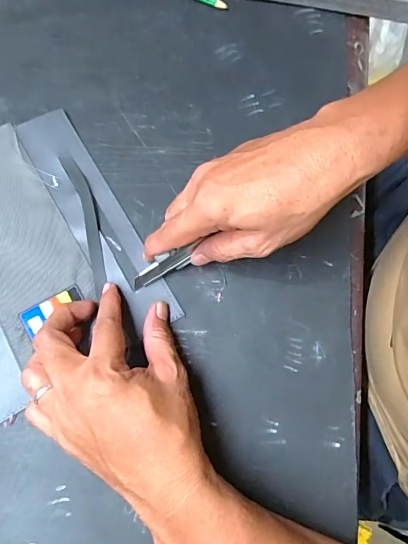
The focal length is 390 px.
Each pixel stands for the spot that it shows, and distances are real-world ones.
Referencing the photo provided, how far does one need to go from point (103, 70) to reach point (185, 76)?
79mm

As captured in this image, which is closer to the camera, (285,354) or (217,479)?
(217,479)

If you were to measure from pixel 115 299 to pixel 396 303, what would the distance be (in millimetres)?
221

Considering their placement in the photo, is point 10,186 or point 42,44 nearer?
point 10,186

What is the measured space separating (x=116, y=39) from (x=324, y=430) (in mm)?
405

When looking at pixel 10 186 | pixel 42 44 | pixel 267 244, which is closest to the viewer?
pixel 267 244

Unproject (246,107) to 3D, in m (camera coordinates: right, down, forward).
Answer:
(0.040, -0.155, 0.371)

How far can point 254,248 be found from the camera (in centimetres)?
26.9

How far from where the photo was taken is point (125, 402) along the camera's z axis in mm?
240

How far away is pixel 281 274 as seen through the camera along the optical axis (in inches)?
13.02

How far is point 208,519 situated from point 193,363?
0.11 metres

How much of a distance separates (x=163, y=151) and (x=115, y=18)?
0.528 ft

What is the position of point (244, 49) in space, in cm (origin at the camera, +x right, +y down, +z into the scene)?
(4.0, -21.8, 38.7)

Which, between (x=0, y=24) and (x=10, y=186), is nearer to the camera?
(x=10, y=186)

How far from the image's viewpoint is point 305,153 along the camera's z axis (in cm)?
24.2

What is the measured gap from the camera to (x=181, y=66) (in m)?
0.38

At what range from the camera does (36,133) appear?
35.1 cm

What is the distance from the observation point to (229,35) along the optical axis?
0.39m

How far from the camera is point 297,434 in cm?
30.2

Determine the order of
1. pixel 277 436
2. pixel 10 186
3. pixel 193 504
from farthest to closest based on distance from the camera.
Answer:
pixel 10 186, pixel 277 436, pixel 193 504

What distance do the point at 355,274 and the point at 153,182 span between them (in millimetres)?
192

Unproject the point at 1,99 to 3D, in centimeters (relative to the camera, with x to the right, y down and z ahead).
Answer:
(-18.9, -16.1, 36.7)

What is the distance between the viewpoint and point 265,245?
26.6 cm
